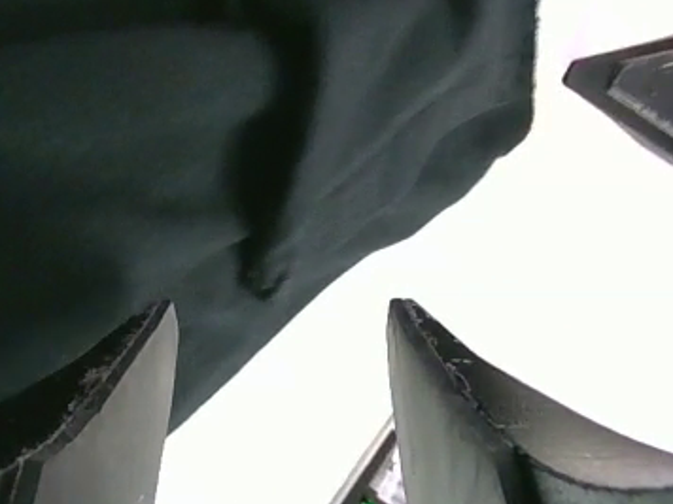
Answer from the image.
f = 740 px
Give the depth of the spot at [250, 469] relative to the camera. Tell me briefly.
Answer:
I'd say 32.2 cm.
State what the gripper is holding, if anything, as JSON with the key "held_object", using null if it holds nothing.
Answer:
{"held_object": null}
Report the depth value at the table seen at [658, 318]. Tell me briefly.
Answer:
About 77.9 cm.
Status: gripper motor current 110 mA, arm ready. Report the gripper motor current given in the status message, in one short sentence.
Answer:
The gripper motor current is 110 mA.
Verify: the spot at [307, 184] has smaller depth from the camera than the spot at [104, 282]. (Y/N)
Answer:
N
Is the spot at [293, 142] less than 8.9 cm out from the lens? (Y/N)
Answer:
N
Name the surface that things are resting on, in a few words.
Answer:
A bright white surface
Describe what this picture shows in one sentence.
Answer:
A close-up view past two gripper fingers shows a dark, wrinkled piece of fabric lying on a bright white surface, with part of a dark angular object at the upper right.
